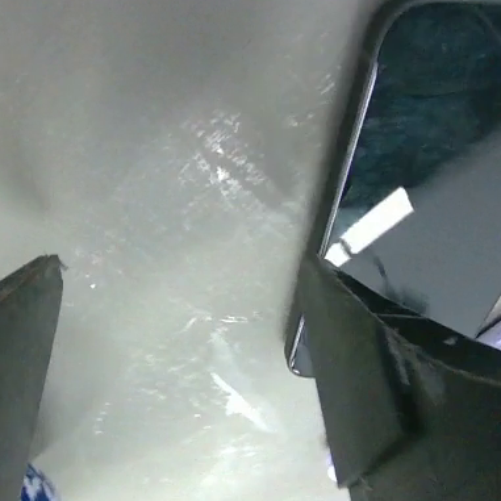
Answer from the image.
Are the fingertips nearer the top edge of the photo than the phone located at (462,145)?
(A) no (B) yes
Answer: A
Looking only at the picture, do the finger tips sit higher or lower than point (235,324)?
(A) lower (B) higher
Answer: B
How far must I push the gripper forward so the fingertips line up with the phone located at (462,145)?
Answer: 0.028 m
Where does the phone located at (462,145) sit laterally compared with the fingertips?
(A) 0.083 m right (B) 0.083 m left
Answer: A
